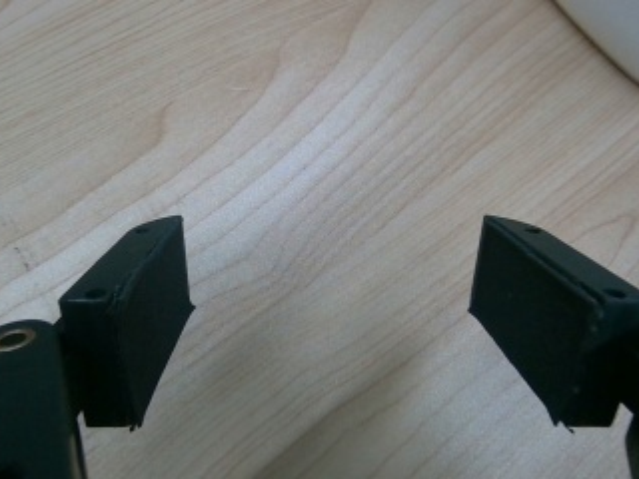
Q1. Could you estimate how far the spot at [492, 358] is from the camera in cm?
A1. 12 cm

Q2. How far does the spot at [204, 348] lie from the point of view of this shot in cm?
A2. 12 cm

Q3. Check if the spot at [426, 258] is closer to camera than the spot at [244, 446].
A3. No

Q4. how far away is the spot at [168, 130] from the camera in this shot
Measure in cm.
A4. 15 cm

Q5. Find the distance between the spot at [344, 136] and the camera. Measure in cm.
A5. 15 cm

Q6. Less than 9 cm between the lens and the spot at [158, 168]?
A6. No

